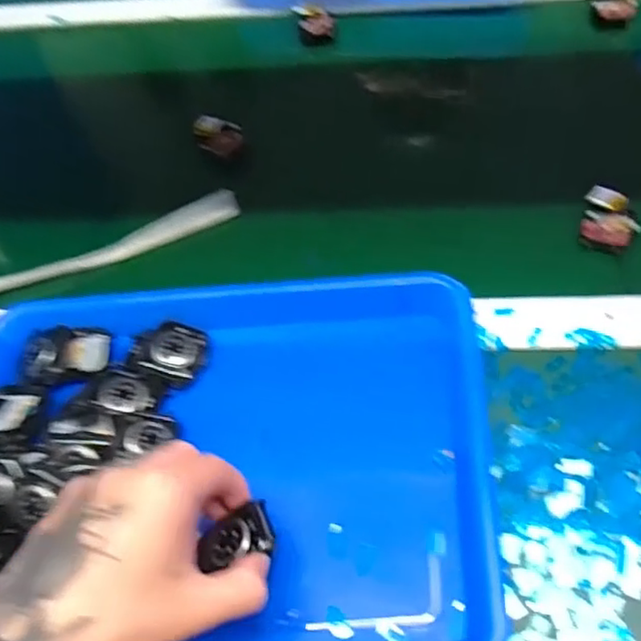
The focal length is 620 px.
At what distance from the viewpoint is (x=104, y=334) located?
0.452 m

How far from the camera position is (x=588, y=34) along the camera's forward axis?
2.064 feet

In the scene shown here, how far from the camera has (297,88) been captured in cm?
112.2

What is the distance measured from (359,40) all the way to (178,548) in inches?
21.80

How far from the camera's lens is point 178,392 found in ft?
1.388

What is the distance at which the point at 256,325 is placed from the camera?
1.439ft

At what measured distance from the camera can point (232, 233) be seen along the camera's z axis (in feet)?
3.049

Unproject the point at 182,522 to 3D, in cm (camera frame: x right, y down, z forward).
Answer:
(-6.0, 9.1, 27.9)

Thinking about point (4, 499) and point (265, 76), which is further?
point (265, 76)

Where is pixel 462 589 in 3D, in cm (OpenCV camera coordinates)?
(7.6, 14.6, 31.5)

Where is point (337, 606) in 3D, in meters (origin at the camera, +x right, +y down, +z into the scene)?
(0.010, 0.158, 0.329)

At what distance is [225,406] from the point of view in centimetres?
42.1

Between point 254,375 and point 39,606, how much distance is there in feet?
0.686

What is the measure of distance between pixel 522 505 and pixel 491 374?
0.296 ft

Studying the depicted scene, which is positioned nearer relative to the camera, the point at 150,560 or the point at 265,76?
the point at 150,560

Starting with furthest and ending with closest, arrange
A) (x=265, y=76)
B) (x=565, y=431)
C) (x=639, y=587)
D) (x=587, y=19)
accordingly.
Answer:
(x=265, y=76) > (x=587, y=19) > (x=565, y=431) > (x=639, y=587)

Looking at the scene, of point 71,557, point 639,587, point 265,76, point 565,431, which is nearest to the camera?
point 71,557

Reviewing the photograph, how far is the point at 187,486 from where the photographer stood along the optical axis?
28.7cm

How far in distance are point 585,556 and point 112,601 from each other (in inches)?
9.35

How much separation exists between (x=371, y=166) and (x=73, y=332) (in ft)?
2.641

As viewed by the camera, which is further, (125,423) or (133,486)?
(125,423)

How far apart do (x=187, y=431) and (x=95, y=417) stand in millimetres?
55

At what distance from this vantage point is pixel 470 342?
378 millimetres
